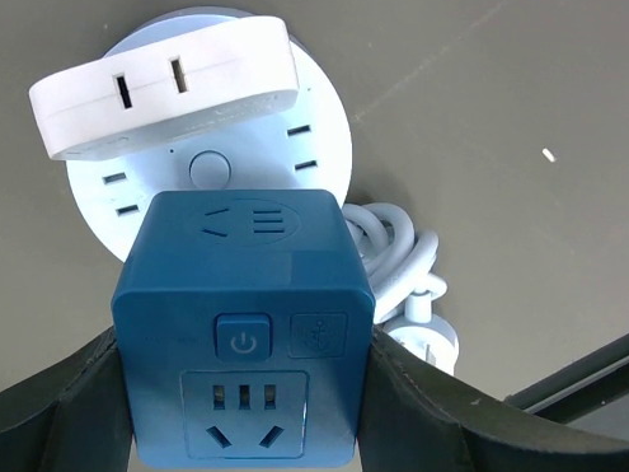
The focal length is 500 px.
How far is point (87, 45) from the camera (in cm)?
18.0
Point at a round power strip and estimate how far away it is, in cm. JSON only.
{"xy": [295, 148], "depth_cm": 17.1}
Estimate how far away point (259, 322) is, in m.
0.108
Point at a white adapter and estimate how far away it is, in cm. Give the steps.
Position in the image: (179, 87)
Edges: (38, 126), (291, 55)
Size in the image = √((291 − 38)² + (126 − 55)²) = 263 px
Physical size ≈ 6.2 cm
Depth = focal length × physical size / size in the image = 500 × 6.2 / 263 = 11.8 cm
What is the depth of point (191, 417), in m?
0.122
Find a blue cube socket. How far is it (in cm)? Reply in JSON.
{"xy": [244, 300], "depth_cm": 10.7}
